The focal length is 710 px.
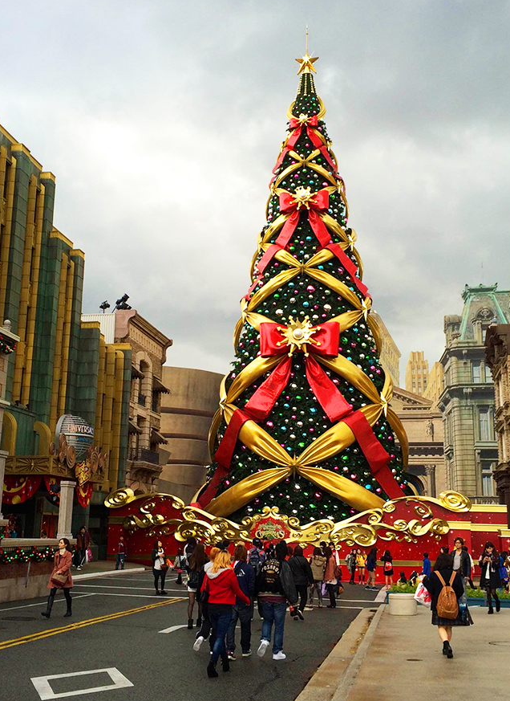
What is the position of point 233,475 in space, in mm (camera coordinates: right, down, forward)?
(-799, 4706, 26594)

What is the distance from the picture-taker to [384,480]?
83.9 ft

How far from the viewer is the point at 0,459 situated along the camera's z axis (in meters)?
16.7

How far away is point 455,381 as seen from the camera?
251 feet

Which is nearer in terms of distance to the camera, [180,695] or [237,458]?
[180,695]

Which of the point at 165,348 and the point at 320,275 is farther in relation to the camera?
the point at 165,348

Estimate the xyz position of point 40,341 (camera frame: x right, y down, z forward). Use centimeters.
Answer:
(-953, -39, 3148)

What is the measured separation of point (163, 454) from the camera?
5328cm

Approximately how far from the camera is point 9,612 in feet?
47.4

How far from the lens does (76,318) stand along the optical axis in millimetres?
34698

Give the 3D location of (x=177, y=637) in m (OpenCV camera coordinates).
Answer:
(-1.25, 4.63, 11.42)

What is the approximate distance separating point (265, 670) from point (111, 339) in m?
37.5

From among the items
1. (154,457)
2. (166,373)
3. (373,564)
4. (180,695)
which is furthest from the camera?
(166,373)

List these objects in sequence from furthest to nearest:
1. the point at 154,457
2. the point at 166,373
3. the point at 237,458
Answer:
the point at 166,373
the point at 154,457
the point at 237,458

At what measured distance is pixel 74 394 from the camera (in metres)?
34.6

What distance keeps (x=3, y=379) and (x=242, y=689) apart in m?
11.2

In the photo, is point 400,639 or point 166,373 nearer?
point 400,639

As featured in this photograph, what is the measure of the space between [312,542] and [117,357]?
1933cm

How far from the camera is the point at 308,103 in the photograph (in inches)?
1304

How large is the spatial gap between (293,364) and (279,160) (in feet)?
34.1

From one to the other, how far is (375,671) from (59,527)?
17.2m

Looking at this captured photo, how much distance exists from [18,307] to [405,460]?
16918mm

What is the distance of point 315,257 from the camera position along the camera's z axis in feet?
93.5
